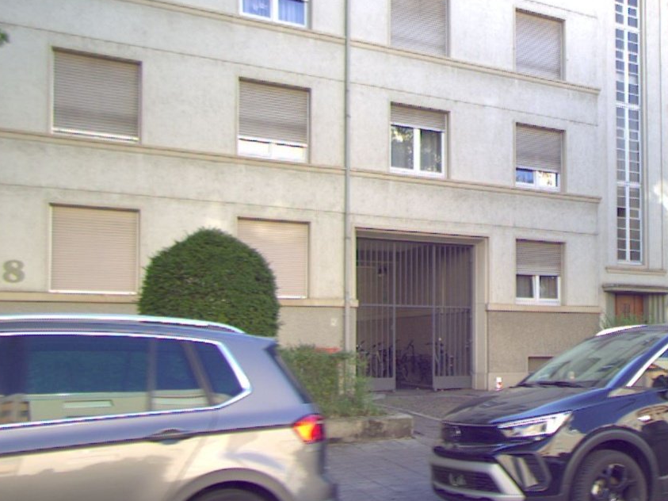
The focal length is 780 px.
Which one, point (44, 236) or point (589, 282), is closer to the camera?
point (44, 236)

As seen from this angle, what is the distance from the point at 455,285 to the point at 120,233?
8537mm

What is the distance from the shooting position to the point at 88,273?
1719 centimetres

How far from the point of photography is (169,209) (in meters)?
17.6

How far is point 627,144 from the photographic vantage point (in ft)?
73.5

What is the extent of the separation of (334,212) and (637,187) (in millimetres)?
9710

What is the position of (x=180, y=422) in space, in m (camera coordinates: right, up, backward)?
(-0.81, -0.90, -4.44)

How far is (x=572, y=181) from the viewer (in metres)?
21.0

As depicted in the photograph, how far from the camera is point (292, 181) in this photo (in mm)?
18513

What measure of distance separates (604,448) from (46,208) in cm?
1405

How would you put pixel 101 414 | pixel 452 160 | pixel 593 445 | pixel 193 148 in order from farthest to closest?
pixel 452 160, pixel 193 148, pixel 593 445, pixel 101 414

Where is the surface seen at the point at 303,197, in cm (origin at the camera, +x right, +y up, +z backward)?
(-62, 115, -1852)

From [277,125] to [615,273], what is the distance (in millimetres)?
10104

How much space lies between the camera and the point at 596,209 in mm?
21365

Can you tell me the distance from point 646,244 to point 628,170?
2.54 metres

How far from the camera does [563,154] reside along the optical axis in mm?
21001

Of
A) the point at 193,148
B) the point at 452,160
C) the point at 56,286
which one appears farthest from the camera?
the point at 452,160

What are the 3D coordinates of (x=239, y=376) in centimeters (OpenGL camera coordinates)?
(-52, -70, -464)

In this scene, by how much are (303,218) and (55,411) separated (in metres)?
14.4

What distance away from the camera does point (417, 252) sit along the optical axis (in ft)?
77.7

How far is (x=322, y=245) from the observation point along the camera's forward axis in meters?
18.6

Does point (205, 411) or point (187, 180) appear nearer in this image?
point (205, 411)

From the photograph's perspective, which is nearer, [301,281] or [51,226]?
[51,226]
